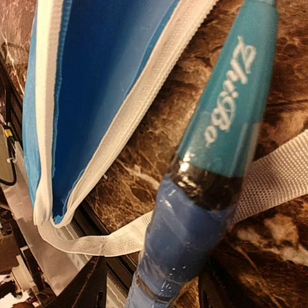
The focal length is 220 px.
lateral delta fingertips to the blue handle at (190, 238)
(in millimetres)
10 millimetres to the right
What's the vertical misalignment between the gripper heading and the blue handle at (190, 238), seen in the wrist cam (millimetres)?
41 millimetres up
